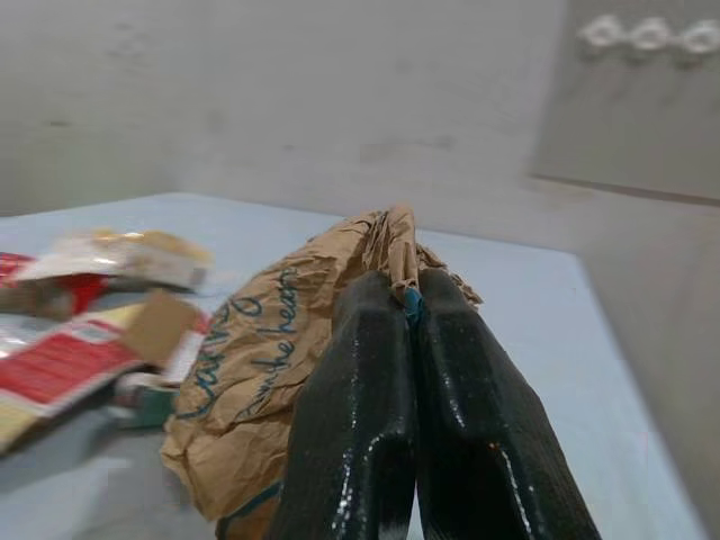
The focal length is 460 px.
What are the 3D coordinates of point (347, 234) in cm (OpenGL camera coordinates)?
(-0.3, 1.1, -15.3)

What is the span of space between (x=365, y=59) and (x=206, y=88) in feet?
1.039

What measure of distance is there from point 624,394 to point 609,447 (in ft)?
0.272

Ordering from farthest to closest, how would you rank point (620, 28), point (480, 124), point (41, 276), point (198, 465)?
point (480, 124), point (620, 28), point (41, 276), point (198, 465)

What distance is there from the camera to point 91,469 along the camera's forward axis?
0.742ft

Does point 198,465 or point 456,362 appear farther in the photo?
point 198,465

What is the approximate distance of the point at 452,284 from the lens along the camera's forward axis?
9.1cm

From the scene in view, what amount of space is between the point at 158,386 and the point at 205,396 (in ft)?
0.383

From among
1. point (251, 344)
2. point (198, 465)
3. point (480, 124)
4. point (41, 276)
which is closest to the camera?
point (198, 465)

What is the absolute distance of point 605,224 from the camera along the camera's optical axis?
2.691ft

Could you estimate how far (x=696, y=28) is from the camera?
2.018 ft

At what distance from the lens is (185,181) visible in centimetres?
95.5

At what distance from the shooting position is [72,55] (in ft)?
3.134

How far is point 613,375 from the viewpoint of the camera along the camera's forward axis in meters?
0.382

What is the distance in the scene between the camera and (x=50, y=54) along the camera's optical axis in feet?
3.191

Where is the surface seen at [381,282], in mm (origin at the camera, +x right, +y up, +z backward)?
(5, -3, -99)

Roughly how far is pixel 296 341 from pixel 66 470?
0.171 meters

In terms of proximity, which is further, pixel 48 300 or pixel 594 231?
pixel 594 231

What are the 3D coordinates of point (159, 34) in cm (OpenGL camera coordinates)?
(-38.6, 45.6, -88.4)

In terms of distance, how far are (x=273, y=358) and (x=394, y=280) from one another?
0.179 feet

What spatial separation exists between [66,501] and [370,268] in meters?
0.186

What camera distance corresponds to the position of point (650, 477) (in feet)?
0.866
